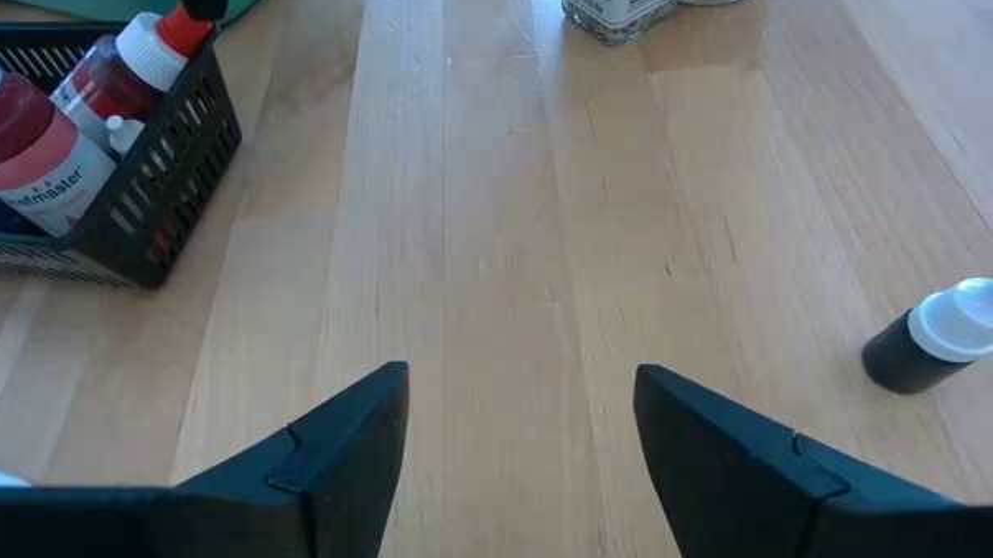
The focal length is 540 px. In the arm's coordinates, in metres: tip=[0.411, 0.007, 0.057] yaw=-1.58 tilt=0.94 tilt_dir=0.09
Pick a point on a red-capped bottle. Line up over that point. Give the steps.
Red-capped bottle: pixel (116, 84)
Where the gripper would land: (534, 470)
Error right in the image ≈ -0.149 m
Error up in the image ≈ 0.135 m
Image right, in the arm's axes = (cos(yaw), sin(yaw)) = (cos(-1.58), sin(-1.58)) = (-0.009, -1.000)
Image up, in the arm's axes = (-sin(yaw), cos(yaw)) = (1.000, -0.009)
Move = error right * image right + error up * image up = -0.149 * (-0.009, -1.000) + 0.135 * (1.000, -0.009) = (0.136, 0.148) m
New position = tip + move = (0.411, 0.007) + (0.136, 0.148) = (0.547, 0.155) m
Distance to move = sqrt(0.136^2 + 0.148^2) = 0.201 m
Already lined up (within 0.02 m)? 0.201 >= 0.02, so no
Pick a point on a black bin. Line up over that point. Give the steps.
Black bin: pixel (121, 249)
Where the gripper would land: (534, 470)
Error right in the image ≈ -0.143 m
Error up in the image ≈ 0.075 m
Image right, in the arm's axes = (cos(yaw), sin(yaw)) = (cos(-1.58), sin(-1.58)) = (-0.009, -1.000)
Image up, in the arm's axes = (-sin(yaw), cos(yaw)) = (1.000, -0.009)
Move = error right * image right + error up * image up = -0.143 * (-0.009, -1.000) + 0.075 * (1.000, -0.009) = (0.076, 0.142) m
New position = tip + move = (0.411, 0.007) + (0.076, 0.142) = (0.487, 0.149) m
Distance to move = sqrt(0.076^2 + 0.142^2) = 0.161 m
Already lined up (within 0.02 m)? 0.161 >= 0.02, so no
